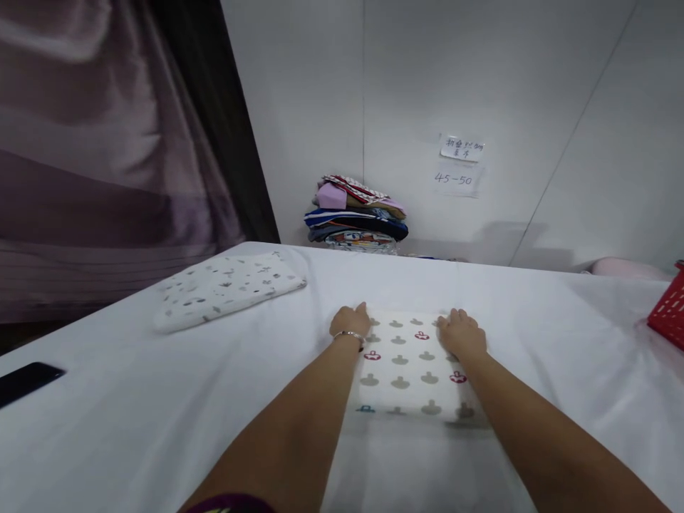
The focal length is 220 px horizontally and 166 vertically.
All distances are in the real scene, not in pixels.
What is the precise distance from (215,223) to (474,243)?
1605 mm

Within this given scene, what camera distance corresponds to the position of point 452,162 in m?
1.01

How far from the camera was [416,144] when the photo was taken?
1.01 m

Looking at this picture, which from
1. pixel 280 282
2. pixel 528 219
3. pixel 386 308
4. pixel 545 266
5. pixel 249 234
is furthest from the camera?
pixel 249 234

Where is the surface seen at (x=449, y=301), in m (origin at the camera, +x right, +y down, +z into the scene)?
(0.299, 0.170, 0.571)

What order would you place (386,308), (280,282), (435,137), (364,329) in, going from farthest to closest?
1. (435,137)
2. (280,282)
3. (386,308)
4. (364,329)

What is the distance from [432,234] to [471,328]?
102.7 centimetres

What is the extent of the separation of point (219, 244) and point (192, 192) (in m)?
0.42

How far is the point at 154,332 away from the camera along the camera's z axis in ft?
1.89

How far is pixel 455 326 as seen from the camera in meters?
0.42

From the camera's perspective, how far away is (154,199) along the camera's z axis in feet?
4.43

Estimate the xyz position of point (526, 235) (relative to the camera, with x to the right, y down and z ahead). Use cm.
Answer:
(117.3, -18.1, 116.5)

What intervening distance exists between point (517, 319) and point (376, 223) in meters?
0.73

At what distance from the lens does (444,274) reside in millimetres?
685

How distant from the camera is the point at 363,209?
992mm

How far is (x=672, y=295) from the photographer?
0.34 meters

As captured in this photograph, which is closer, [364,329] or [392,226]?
[364,329]

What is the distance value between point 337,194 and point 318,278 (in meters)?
0.51

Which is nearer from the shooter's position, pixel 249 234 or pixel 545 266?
pixel 545 266

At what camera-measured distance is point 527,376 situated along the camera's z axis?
0.34 m

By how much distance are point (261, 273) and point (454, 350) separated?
57.2cm

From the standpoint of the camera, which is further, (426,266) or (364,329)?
(426,266)

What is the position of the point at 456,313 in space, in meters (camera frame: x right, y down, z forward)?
(0.267, 0.183, 0.473)
